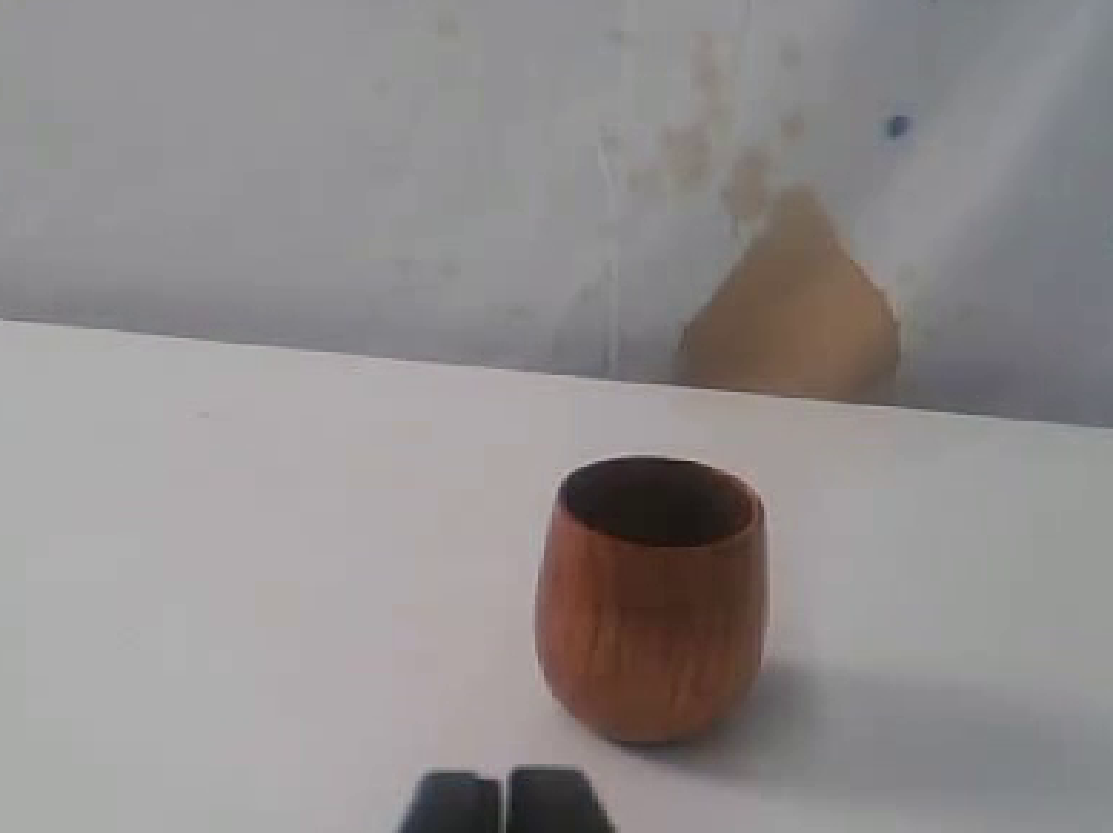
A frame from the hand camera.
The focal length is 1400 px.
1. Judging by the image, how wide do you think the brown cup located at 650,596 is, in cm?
7.2 centimetres
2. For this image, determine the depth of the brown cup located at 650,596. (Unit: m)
0.423 metres
